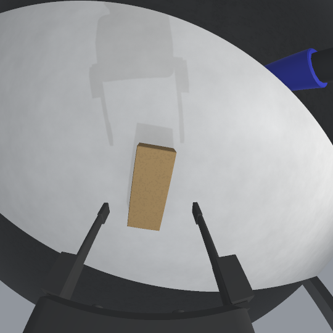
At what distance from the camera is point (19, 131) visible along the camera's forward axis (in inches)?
7.45

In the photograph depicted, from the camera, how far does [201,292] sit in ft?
4.528

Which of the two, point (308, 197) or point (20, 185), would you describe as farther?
point (308, 197)

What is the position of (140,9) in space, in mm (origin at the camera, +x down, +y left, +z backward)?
(-246, 37, -153)

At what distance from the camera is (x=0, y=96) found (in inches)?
6.36

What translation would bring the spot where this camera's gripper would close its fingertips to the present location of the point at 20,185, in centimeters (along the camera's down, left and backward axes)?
(-0.6, 27.9, -5.5)

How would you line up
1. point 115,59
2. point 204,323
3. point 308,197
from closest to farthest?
point 204,323, point 115,59, point 308,197

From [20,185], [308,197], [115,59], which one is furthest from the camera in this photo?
[308,197]

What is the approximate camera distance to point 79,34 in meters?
0.156

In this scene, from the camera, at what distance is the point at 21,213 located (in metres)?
0.234

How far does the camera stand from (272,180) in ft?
0.815

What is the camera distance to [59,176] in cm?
21.8

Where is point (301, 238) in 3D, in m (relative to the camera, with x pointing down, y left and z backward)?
(0.222, -0.423, -0.321)

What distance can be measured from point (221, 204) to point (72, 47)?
357 millimetres

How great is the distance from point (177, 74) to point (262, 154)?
0.187 m

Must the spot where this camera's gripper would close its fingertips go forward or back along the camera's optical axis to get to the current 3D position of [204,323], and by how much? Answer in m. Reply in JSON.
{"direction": "back", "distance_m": 0.128}

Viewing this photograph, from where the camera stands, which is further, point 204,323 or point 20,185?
point 20,185

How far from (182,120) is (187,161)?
2.32 inches

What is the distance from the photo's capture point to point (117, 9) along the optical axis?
14.9 centimetres

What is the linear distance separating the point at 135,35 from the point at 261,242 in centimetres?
47.5

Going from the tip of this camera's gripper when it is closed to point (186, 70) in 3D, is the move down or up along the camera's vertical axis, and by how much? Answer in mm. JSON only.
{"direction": "up", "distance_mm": 179}

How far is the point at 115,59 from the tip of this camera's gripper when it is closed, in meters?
0.205

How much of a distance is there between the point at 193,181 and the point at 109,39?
10.00 inches

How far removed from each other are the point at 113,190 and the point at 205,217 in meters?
0.162

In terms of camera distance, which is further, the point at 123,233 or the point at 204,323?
the point at 123,233

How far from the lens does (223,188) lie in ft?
0.798

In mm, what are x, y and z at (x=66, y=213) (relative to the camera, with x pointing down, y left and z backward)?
(86, 182, -239)
